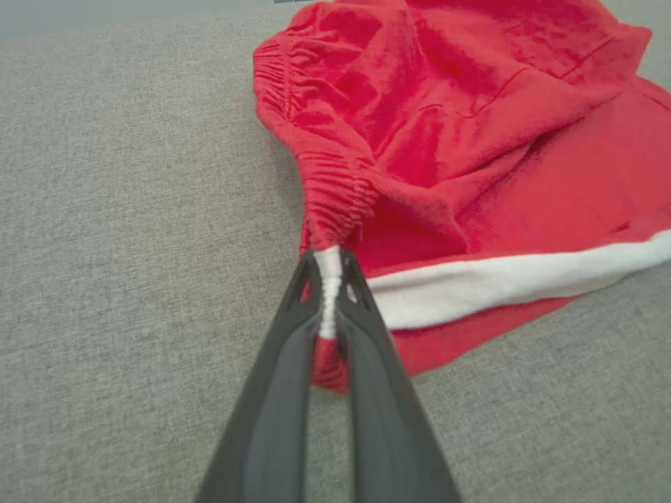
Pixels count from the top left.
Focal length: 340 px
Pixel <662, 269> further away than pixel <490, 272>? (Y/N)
Y
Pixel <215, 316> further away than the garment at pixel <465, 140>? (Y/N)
N
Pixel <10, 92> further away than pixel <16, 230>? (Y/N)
Y
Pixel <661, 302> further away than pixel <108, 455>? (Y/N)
Y
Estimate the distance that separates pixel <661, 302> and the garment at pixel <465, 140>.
11.1 cm
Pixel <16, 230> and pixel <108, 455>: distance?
10.8 cm
